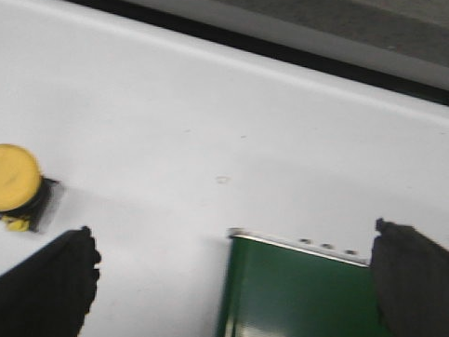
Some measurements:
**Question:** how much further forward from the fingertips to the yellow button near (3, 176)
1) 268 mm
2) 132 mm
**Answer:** 2

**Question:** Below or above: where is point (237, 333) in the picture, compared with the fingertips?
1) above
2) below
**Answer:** 2

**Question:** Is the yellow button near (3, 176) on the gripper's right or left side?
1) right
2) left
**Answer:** 2

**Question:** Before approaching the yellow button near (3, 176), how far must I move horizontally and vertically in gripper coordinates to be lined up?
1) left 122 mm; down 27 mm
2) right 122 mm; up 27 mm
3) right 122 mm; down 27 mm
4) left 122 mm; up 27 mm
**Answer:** 1

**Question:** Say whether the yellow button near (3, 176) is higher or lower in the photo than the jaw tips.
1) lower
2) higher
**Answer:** 2

